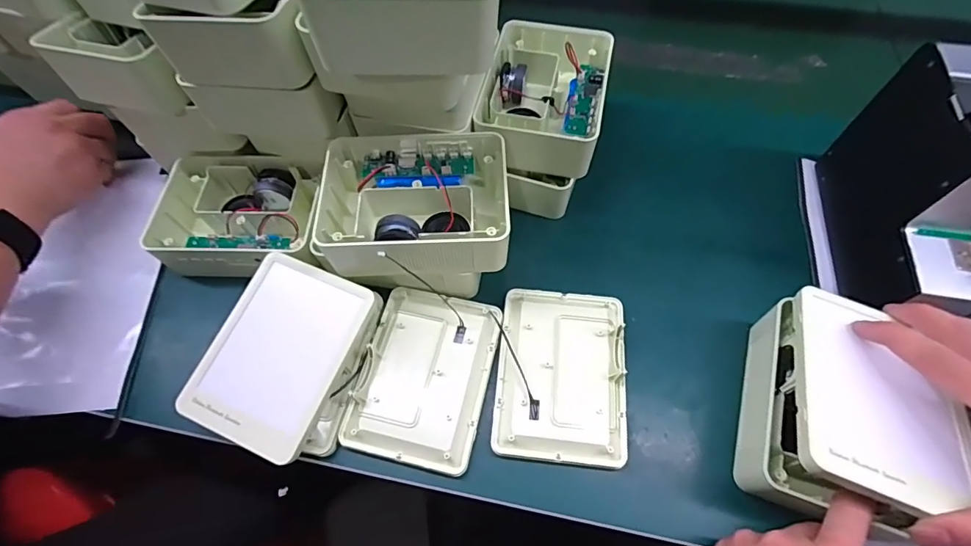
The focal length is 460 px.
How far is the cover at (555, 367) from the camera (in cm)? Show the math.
Endpoints: (558, 292), (558, 463)
Physical size ≈ 13.6 cm
Apparent size = 463 - 292 = 171 px
Depth = focal length · physical size / apparent size = 460 · 13.6 / 171 = 36.6 cm
